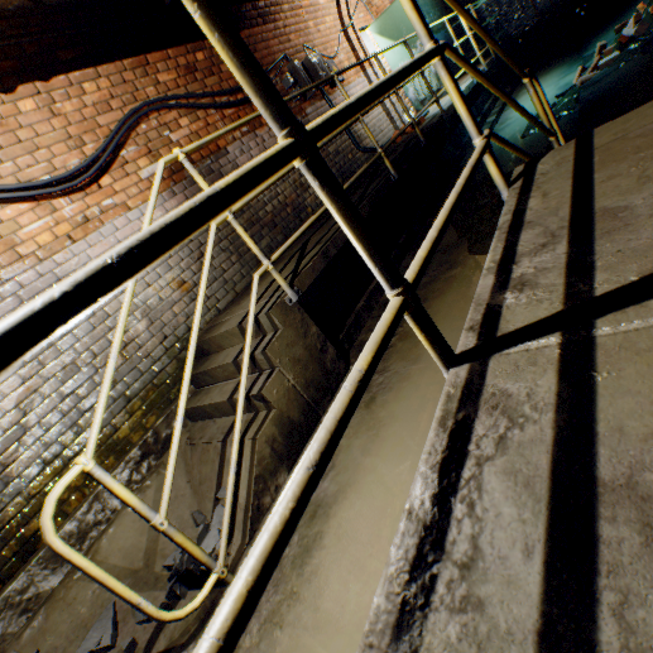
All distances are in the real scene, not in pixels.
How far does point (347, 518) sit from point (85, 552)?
80.0 inches

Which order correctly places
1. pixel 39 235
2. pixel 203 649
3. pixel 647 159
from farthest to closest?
pixel 39 235 > pixel 647 159 > pixel 203 649

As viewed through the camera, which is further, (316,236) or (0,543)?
(316,236)

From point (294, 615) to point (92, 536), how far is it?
186cm

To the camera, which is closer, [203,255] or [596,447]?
[596,447]

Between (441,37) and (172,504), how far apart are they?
13.7 metres

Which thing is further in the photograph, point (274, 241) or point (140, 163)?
point (274, 241)

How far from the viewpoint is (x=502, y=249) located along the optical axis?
4.92ft

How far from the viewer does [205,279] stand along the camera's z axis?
268 cm

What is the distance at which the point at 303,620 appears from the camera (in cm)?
203

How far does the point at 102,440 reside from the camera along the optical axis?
337cm

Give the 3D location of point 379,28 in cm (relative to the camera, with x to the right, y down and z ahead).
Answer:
(116, -651, 852)

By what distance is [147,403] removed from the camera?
366 centimetres

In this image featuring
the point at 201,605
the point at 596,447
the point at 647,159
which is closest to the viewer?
the point at 596,447

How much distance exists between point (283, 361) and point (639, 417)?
2.47m

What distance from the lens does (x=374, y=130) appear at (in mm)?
7487

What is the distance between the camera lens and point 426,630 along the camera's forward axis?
0.66m

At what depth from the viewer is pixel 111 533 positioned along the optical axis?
3.06 metres

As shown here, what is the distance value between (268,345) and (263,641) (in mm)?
1686

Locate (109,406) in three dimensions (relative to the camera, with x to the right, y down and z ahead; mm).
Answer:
(-1792, 650, 3454)

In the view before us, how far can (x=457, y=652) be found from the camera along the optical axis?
0.61 m

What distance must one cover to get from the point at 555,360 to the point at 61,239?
151 inches

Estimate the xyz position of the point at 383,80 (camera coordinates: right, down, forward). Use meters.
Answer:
(0.18, -0.79, 1.26)
